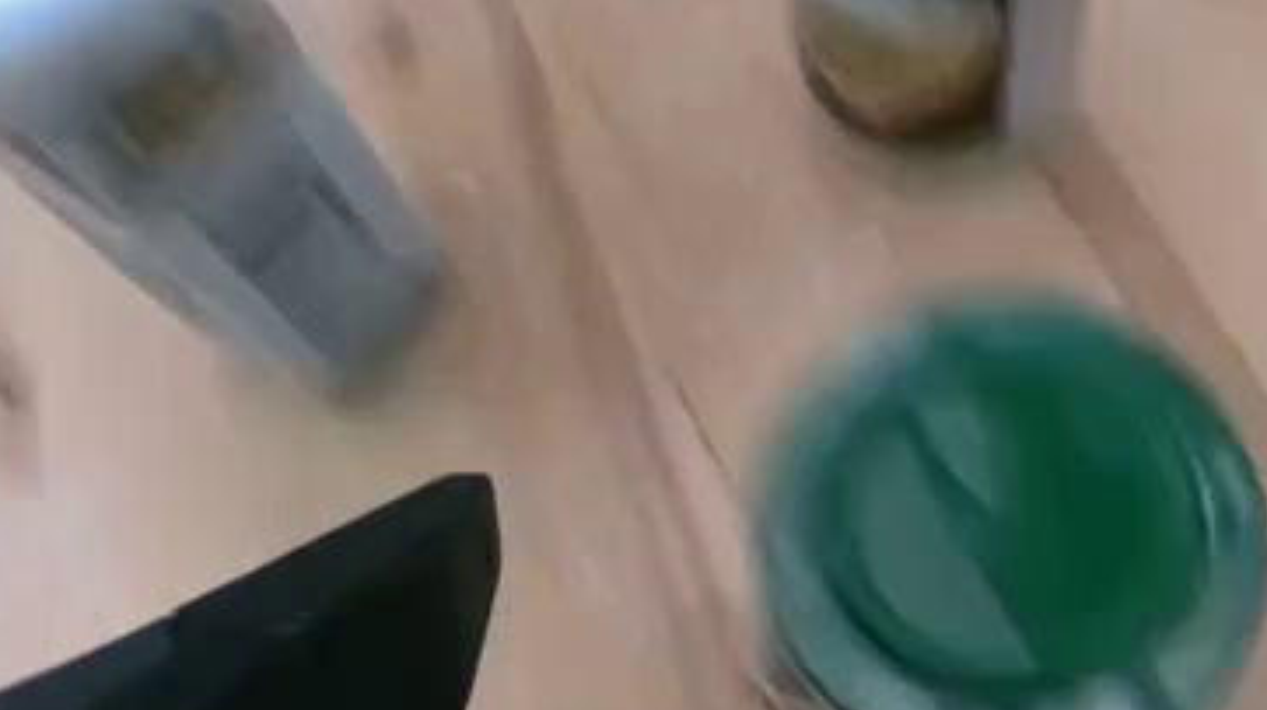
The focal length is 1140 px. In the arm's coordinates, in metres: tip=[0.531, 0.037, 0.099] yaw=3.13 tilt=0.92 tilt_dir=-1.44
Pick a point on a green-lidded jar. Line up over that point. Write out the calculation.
Green-lidded jar: pixel (1006, 540)
Spot straight below the gripper: (897, 533)
Gap right in the picture ≈ 0.010 m
Gap up in the picture ≈ -0.005 m
Picture right, in the arm's axes = (cos(yaw), sin(yaw)) = (cos(3.13), sin(3.13)) = (-1.000, 0.012)
Picture up, in the arm's axes = (-sin(yaw), cos(yaw)) = (-0.012, -1.000)
Move = gap right * picture right + gap up * picture up = 0.010 * (-1.000, 0.012) + (-0.005) * (-0.012, -1.000) = (-0.010, 0.005) m
New position = tip + move = (0.531, 0.037) + (-0.010, 0.005) = (0.521, 0.042) m
Distance to move = sqrt((-0.010)^2 + 0.005^2) = 0.011 m
Lined up already (within 0.02 m)? 0.011 < 0.02, so yes
